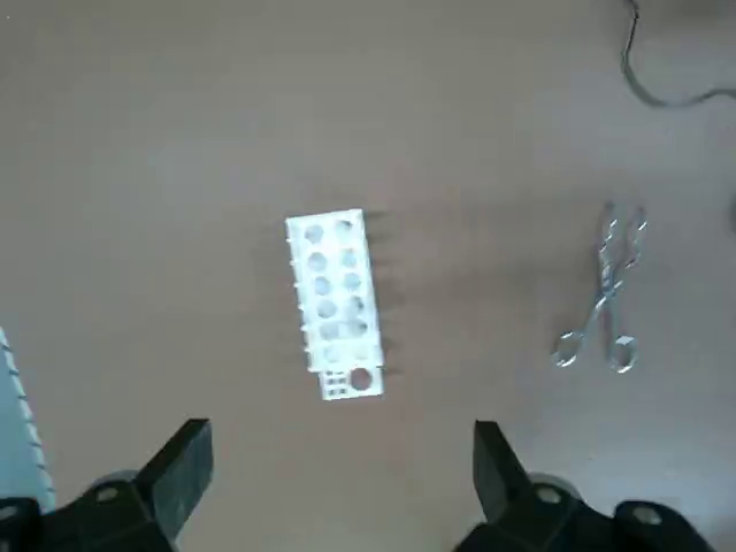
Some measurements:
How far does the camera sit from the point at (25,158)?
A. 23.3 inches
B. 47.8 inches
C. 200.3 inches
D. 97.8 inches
A
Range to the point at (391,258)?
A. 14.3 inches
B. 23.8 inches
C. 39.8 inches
B
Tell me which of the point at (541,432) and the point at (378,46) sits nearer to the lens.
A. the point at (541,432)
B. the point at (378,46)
B
